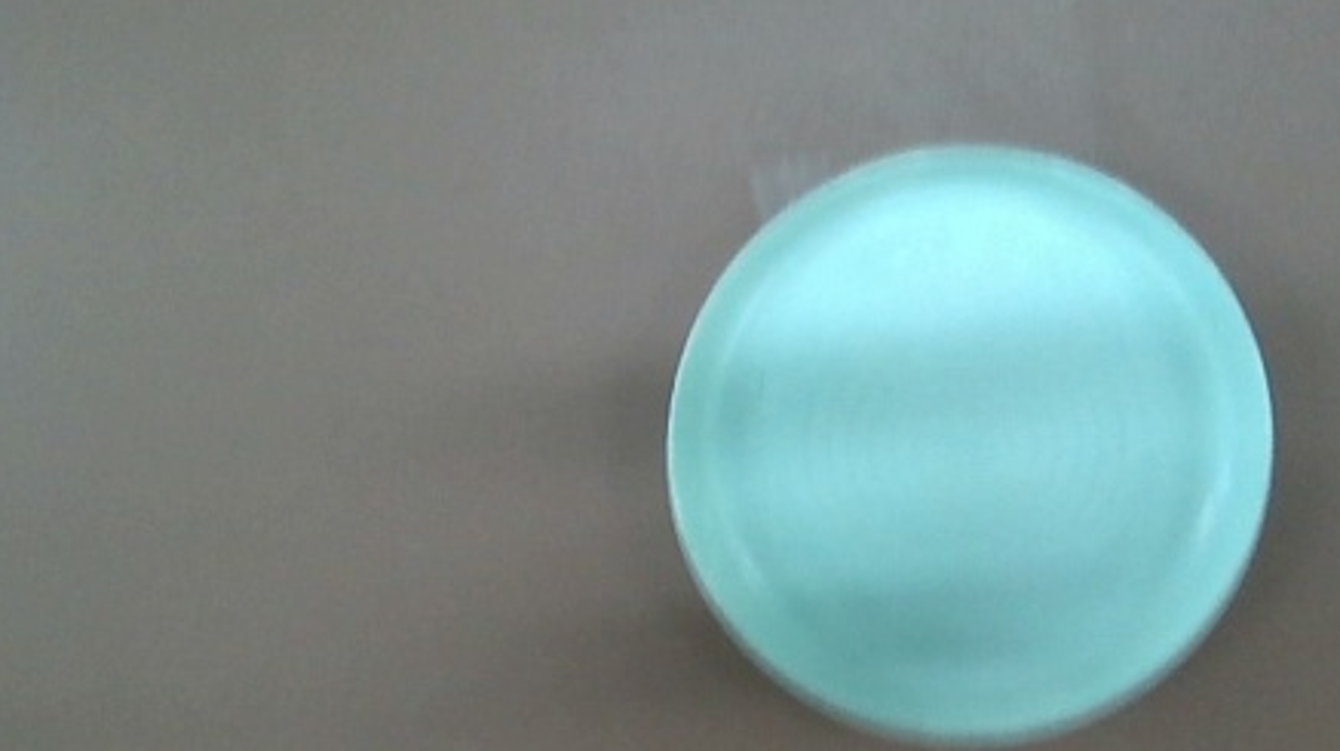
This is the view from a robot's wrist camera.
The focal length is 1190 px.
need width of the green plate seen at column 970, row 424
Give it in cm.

Approx. 18.8 cm

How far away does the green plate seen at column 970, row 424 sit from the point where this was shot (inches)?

Approx. 14.7 in

